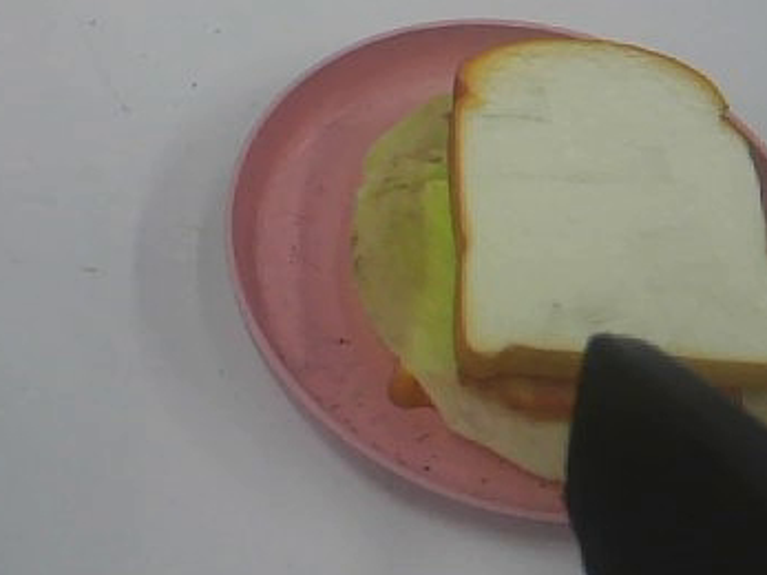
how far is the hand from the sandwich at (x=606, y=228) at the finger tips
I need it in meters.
Approx. 0.274 m.
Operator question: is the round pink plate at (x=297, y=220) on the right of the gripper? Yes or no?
Yes.
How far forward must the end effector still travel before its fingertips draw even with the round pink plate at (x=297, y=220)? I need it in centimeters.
Approx. 28.3 cm.
